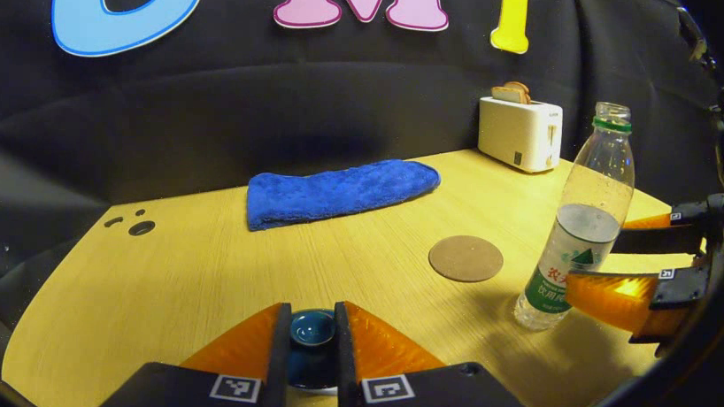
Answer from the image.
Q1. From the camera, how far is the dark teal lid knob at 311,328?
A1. 0.127 meters

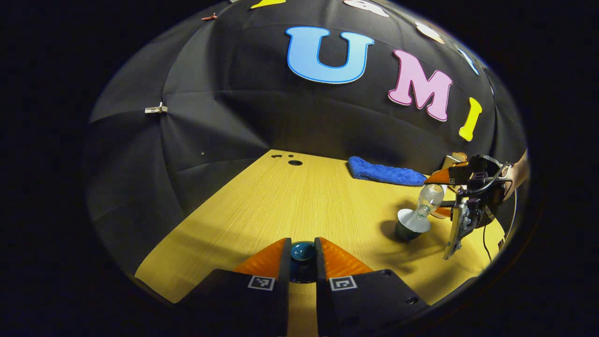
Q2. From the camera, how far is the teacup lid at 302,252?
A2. 0.120 meters

